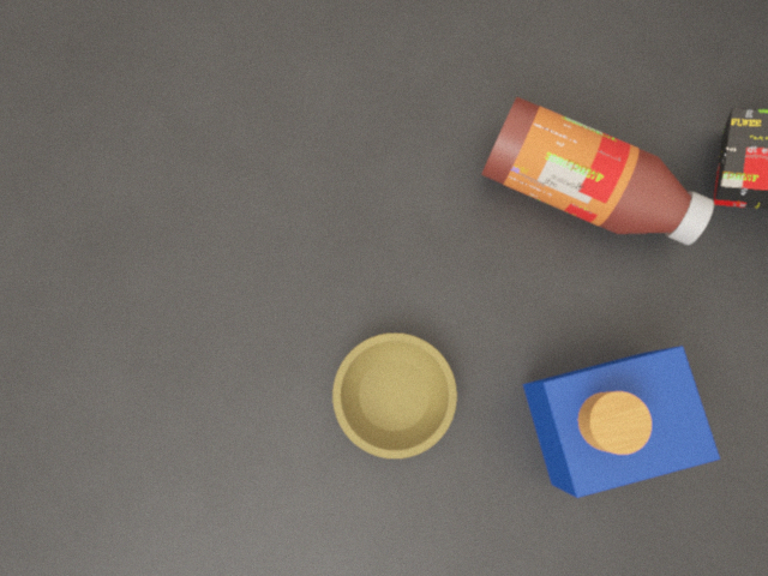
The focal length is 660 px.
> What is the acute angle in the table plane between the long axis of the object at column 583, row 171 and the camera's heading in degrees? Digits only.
66
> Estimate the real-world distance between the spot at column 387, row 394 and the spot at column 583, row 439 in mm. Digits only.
119
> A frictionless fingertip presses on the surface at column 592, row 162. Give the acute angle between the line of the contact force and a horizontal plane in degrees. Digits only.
82
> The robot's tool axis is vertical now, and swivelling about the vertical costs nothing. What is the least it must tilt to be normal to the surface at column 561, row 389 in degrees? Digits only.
0
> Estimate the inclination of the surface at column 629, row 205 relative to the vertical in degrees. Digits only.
50
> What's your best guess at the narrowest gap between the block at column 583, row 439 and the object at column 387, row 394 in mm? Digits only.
44
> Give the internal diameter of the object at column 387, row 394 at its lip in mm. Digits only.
64
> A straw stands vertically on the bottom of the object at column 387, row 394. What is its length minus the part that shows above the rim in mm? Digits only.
18
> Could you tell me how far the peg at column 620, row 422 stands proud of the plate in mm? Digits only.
21
